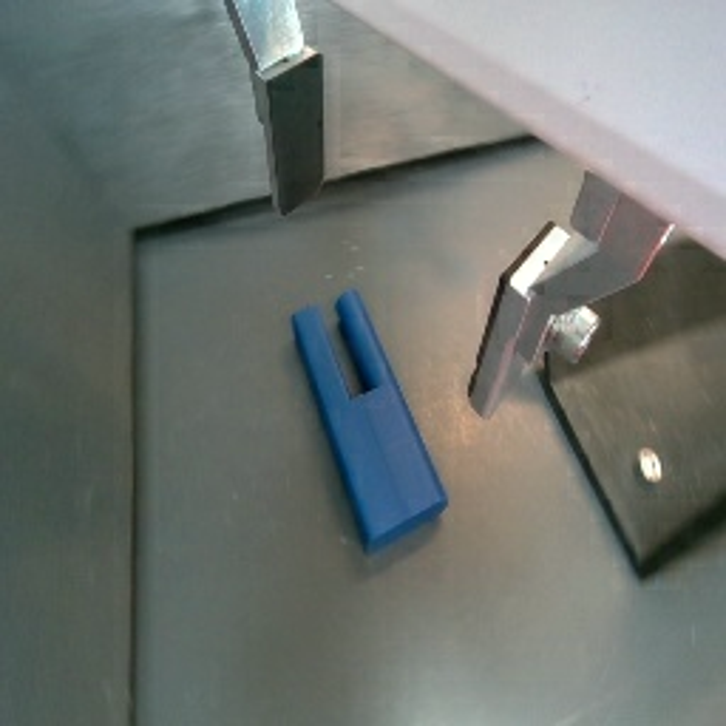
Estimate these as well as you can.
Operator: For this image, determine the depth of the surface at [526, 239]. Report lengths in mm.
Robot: 284 mm from the camera.
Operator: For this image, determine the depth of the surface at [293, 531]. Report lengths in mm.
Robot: 197 mm from the camera.
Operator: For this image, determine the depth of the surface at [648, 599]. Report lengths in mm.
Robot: 186 mm from the camera.
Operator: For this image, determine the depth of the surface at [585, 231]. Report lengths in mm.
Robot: 92 mm from the camera.
